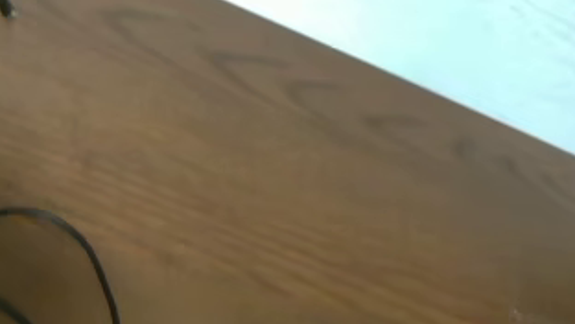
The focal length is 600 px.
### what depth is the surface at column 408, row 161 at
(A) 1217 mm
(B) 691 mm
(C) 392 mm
B

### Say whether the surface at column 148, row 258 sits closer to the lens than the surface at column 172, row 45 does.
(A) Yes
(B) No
A

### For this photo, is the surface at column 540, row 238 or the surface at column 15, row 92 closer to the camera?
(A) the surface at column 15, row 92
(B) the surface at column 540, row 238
A

